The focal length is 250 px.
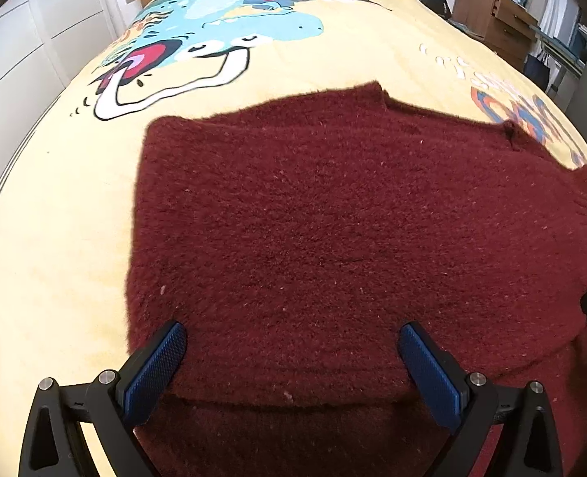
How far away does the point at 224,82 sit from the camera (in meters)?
0.236

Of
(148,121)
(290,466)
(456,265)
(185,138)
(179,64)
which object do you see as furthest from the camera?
(179,64)

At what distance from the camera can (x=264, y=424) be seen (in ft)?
0.307

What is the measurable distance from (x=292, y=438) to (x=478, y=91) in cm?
42.5

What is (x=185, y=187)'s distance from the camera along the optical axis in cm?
14.0

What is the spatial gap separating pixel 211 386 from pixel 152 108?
0.922ft

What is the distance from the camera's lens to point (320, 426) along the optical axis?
0.304 feet

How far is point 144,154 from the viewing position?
151mm

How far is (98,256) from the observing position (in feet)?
0.477

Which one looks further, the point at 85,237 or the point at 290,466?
the point at 85,237

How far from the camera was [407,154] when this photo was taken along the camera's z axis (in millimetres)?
153

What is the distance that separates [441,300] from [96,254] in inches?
8.98

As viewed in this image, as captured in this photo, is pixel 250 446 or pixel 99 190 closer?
pixel 250 446

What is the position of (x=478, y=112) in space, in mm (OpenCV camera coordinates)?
(214, -150, 209)

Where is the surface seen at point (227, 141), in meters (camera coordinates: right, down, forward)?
(-0.043, -0.063, 0.152)

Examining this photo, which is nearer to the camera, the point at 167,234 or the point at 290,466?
the point at 290,466

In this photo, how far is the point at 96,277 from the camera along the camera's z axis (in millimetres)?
139

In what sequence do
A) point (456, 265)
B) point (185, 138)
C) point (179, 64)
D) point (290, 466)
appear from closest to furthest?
point (290, 466) → point (456, 265) → point (185, 138) → point (179, 64)

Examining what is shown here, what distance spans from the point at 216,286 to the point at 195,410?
6.5 centimetres

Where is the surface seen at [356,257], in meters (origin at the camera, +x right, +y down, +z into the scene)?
(0.032, 0.010, 0.125)

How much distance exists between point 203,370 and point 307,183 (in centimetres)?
11.2

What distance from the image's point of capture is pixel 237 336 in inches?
4.33

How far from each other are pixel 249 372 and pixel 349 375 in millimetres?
46
